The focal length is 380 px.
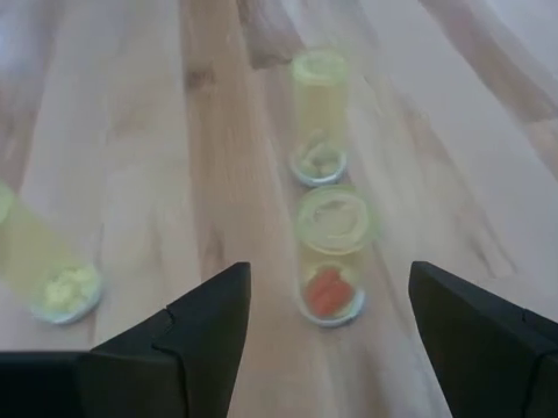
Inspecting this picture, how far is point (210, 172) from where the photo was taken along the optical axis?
0.20m

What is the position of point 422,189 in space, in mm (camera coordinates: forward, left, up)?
(180, -69, 9)

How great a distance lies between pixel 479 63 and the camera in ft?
0.75

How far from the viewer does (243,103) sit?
0.726 feet

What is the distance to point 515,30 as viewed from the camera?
0.800 ft

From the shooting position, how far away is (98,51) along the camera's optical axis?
26.0 centimetres

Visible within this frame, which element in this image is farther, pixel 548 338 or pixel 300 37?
pixel 300 37

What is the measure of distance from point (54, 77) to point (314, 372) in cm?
24.0

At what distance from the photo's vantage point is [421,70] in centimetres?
22.8

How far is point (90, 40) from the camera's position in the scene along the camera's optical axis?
0.27 meters

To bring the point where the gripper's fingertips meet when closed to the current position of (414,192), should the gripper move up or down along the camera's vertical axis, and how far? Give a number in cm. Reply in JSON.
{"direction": "up", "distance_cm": 2.7}

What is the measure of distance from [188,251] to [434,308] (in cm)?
11.2

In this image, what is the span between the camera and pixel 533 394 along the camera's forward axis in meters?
0.06

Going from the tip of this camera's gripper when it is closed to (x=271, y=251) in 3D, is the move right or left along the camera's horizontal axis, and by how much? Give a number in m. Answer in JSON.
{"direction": "left", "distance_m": 0.018}

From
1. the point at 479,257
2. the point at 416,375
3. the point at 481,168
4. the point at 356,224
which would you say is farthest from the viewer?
the point at 481,168

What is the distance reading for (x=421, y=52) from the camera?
0.24 m

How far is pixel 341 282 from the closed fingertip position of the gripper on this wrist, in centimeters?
4.2

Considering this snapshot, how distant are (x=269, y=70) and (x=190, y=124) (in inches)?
2.47

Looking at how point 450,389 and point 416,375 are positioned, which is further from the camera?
point 416,375

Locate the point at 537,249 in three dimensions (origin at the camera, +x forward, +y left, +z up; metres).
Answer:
(0.159, -0.113, -0.017)

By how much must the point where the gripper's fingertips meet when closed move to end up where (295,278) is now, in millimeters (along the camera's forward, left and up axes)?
(52, 8, -10)

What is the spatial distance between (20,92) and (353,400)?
0.26m

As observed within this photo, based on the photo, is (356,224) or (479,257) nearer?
(356,224)

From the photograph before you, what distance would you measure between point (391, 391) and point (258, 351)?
0.05 meters

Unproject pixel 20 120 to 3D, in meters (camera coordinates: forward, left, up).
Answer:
(0.227, 0.152, 0.052)

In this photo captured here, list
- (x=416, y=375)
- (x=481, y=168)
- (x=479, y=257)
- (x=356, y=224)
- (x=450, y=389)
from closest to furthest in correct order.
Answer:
(x=450, y=389) < (x=356, y=224) < (x=416, y=375) < (x=479, y=257) < (x=481, y=168)

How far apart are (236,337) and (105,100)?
19.5cm
